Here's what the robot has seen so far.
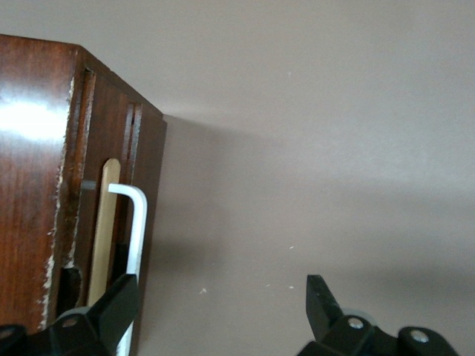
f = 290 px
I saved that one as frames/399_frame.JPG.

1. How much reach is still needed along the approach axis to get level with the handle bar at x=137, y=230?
8.3 centimeters.
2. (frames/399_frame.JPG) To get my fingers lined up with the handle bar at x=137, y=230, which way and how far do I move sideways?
Left 7.7 centimeters.
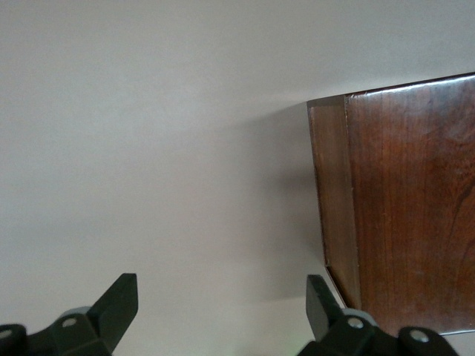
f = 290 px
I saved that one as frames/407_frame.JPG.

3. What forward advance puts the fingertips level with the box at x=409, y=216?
19.4 centimeters.
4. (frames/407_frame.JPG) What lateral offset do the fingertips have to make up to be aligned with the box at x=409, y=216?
Right 22.2 centimeters.
